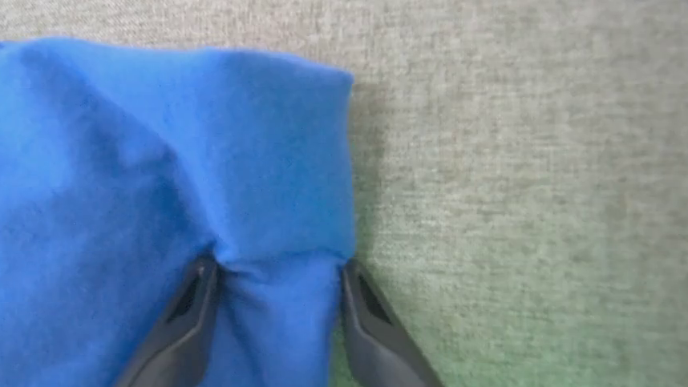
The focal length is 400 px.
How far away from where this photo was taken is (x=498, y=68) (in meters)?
0.10

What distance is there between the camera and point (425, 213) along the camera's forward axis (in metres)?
0.10

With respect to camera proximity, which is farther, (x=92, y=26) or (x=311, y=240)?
(x=92, y=26)

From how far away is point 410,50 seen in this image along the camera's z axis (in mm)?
101

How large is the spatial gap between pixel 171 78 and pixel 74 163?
3.1cm

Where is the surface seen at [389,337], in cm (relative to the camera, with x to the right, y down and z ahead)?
(0.9, 2.8, 7.8)

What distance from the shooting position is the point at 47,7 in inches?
4.69

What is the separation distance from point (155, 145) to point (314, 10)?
54 mm

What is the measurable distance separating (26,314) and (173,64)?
0.06 meters

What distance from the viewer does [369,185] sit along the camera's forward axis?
0.321 ft

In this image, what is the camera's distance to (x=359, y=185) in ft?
0.32

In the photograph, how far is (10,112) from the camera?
8.5 centimetres

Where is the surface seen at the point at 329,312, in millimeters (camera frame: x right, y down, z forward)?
(-4, 28, 92)

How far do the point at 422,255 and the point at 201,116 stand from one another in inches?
2.29

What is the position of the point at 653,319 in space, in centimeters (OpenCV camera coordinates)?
(6.3, 2.6, 8.9)

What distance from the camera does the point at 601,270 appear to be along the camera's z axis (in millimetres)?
90

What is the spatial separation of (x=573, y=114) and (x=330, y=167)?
54mm

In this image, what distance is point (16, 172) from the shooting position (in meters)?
0.08

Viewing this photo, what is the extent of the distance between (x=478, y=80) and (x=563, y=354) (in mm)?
63

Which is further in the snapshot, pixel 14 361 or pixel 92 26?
pixel 92 26
